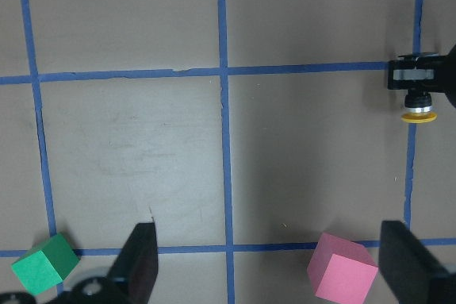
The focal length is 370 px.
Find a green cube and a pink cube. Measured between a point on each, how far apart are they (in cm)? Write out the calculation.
Green cube: pixel (48, 263), depth ~ 44.9 cm
Pink cube: pixel (342, 269), depth ~ 43.7 cm
Gap across the image ~ 35.4 cm
Depth gap = 44.9 - 43.7 = 1.2 cm
Total distance = sqrt(gap across the image**2 + depth gap**2) = sqrt(35.4**2 + 1.2**2) = 35.4 cm
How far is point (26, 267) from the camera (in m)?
0.448
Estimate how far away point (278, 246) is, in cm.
49.7
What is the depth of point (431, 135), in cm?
47.0
